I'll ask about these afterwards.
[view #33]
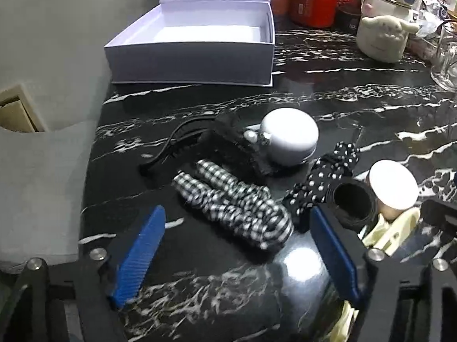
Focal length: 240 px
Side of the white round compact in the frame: right.
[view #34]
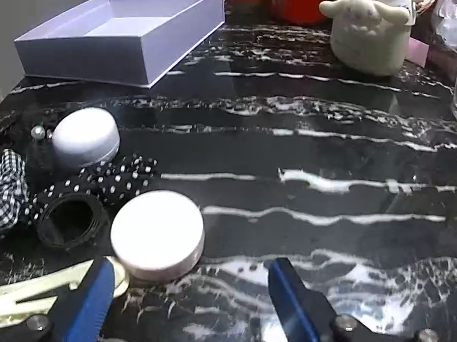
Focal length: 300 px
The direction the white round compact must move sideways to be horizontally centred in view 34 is right.
